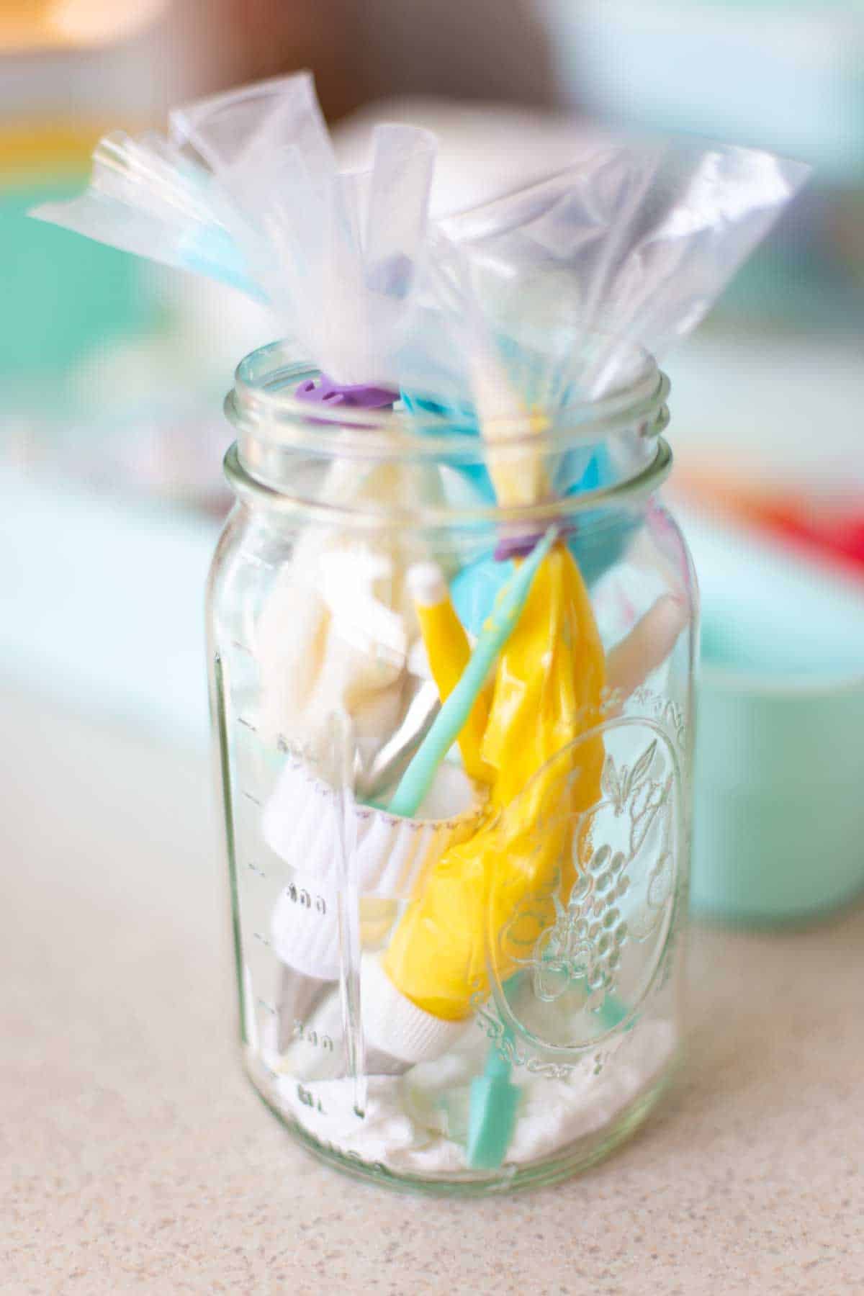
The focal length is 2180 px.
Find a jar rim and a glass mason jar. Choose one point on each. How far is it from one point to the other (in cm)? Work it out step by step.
Jar rim: pixel (453, 515), depth ≈ 43.6 cm
Glass mason jar: pixel (513, 823), depth ≈ 45.0 cm
Offset in the image plane ≈ 6.4 cm
Depth offset = 45.0 - 43.6 = 1.4 cm
Straight-line distance = √(offset in the image plane² + depth offset²) = √(6.4² + 1.4²) = 6.6 cm
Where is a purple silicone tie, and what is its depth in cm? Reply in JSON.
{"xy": [345, 394], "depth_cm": 44.7}
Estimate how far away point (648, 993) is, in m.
0.489
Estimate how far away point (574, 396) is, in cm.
44.2
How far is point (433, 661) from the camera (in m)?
0.441
